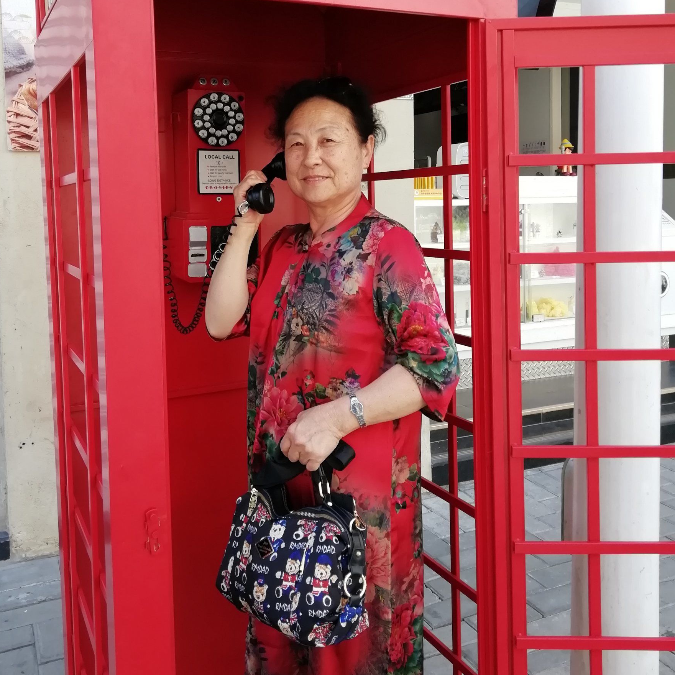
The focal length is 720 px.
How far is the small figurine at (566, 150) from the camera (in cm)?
696.5
